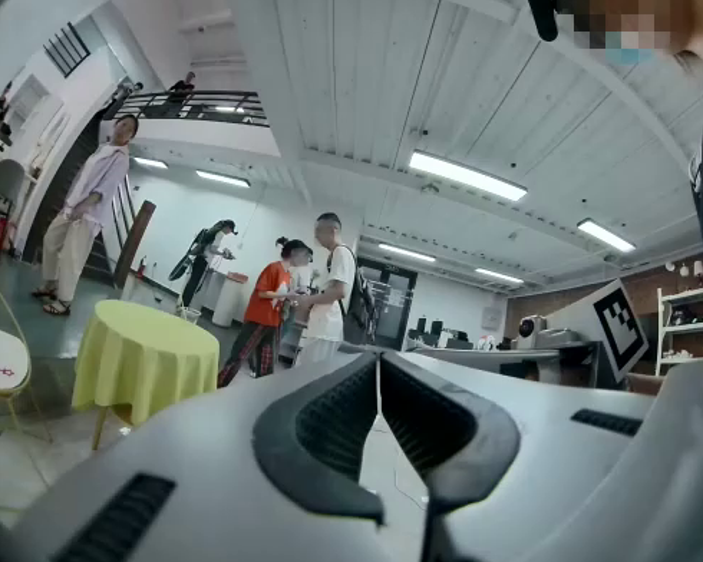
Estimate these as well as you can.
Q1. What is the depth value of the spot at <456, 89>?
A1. It's about 118.3 centimeters away.

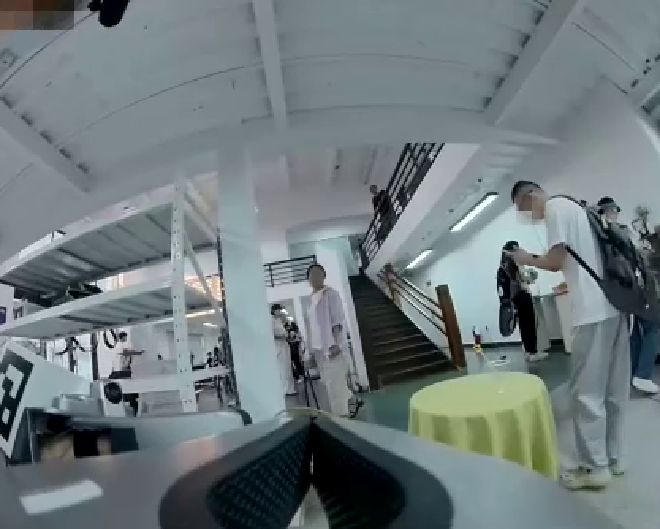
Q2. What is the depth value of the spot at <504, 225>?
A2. It's about 346.8 centimeters away.

